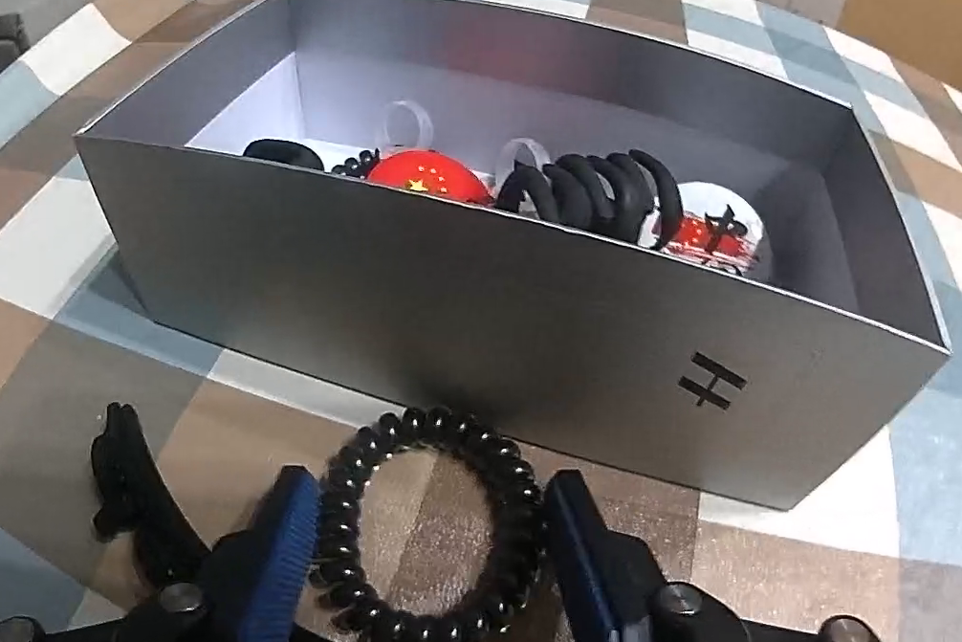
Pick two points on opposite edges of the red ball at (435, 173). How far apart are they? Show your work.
True size ≈ 3.1 cm
Endpoints: (379, 161), (483, 184)
Size in the image = √((483 - 379)² + (184 - 161)²) = 107 px
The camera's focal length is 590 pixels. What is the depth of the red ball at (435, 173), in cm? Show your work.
Distance from the camera = focal length × true size / size in the image = 590 × 3.1 / 107 = 17.1 cm
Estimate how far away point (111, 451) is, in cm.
12.0
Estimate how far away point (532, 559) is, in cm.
11.4
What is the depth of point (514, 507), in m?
0.121
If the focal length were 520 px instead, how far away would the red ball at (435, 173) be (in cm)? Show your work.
Distance from the camera = focal length × true size / size in the image = 520 × 3.1 / 107 = 15.1 cm
